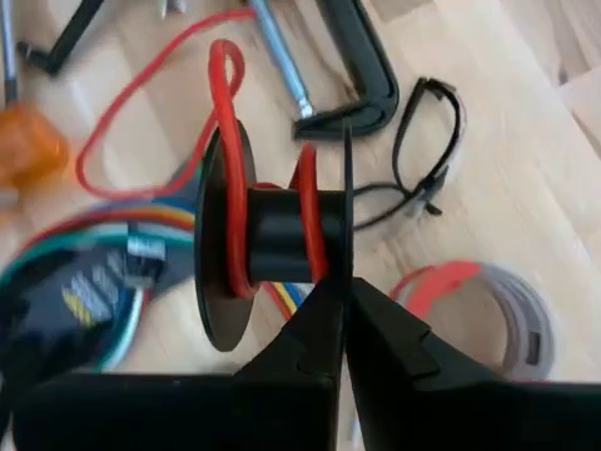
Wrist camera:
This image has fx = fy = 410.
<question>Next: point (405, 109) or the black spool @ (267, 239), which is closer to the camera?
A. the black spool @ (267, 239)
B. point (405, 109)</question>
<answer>A. the black spool @ (267, 239)</answer>
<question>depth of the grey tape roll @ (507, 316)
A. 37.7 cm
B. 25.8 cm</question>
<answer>B. 25.8 cm</answer>
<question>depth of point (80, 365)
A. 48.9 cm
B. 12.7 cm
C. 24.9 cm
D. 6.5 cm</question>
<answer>C. 24.9 cm</answer>
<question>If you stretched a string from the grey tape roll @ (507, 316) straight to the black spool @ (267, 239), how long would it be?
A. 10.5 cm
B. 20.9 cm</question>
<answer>B. 20.9 cm</answer>
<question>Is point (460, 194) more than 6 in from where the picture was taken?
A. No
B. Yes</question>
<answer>B. Yes</answer>
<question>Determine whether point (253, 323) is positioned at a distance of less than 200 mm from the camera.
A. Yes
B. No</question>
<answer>B. No</answer>
